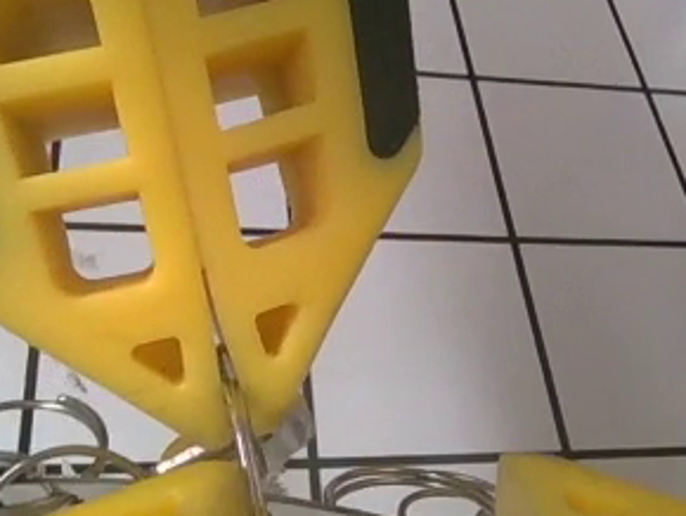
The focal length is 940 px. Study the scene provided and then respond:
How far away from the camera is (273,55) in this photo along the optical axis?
98mm

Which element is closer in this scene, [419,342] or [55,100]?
[55,100]

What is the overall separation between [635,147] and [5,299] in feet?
1.382

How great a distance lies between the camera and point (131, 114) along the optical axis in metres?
0.089

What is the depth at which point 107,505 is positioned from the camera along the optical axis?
8.2 centimetres

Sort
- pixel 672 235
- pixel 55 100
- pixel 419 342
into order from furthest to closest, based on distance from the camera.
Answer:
pixel 672 235 > pixel 419 342 > pixel 55 100

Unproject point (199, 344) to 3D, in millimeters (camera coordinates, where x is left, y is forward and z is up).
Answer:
(15, 101, -9)

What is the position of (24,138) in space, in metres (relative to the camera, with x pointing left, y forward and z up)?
(0.032, 0.093, 0.012)

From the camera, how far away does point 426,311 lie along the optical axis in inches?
15.37

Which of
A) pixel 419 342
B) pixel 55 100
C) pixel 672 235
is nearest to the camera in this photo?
pixel 55 100

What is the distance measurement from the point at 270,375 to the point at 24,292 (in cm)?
2.8

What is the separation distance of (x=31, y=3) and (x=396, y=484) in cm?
27.7

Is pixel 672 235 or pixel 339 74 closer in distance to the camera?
pixel 339 74

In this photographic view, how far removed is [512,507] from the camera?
88 mm

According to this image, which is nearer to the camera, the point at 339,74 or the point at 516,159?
the point at 339,74

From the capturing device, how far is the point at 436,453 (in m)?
0.357

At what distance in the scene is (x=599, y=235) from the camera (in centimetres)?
43.2

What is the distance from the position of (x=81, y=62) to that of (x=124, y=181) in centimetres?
1.2

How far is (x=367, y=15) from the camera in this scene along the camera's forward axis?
93 mm

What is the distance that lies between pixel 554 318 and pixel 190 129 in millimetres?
329

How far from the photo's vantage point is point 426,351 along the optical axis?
0.380 m

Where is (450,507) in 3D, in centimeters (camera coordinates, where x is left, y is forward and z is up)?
(-3.9, 34.7, -8.9)
